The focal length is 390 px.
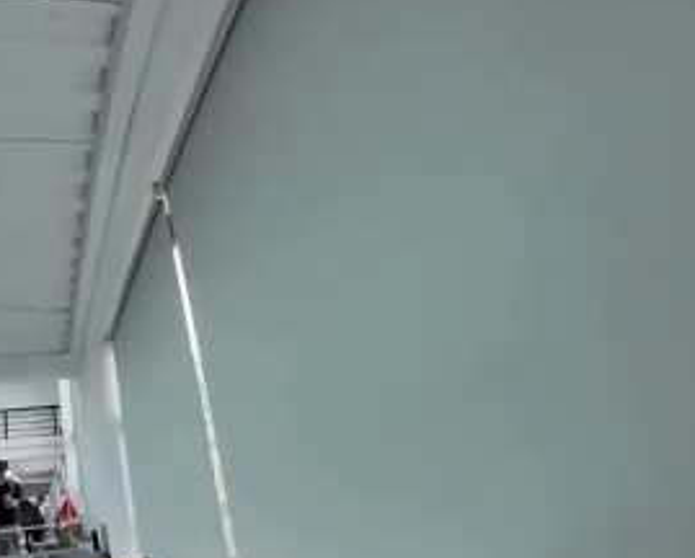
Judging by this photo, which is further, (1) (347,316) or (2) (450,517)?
(1) (347,316)

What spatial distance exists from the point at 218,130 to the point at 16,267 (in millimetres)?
1974

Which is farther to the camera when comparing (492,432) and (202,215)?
(202,215)

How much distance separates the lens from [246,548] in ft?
3.462

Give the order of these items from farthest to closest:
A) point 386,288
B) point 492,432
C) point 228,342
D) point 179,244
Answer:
point 179,244
point 228,342
point 386,288
point 492,432

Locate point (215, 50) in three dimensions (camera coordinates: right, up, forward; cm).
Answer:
(-39.9, 84.9, 134.9)

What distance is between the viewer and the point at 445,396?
672 millimetres

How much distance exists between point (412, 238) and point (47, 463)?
207.06 inches

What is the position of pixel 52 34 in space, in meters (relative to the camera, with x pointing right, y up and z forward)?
(-1.044, 1.104, 1.250)

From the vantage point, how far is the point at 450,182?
0.709 meters

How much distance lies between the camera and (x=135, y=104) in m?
1.502

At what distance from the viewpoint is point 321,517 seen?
835mm

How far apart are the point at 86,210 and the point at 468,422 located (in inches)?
87.83

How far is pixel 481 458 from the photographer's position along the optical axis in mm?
605

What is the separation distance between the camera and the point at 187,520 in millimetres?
1432

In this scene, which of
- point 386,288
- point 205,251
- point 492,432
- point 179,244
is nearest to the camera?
point 492,432

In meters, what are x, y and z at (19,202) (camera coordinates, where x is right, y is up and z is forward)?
(-1.776, 0.571, 1.743)

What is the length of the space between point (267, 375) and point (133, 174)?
1.254 m

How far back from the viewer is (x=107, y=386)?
8.648 feet

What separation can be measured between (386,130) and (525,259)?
37.0 centimetres

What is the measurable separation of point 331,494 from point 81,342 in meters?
3.170

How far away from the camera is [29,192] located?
1.737 metres

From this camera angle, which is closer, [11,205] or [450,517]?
[450,517]
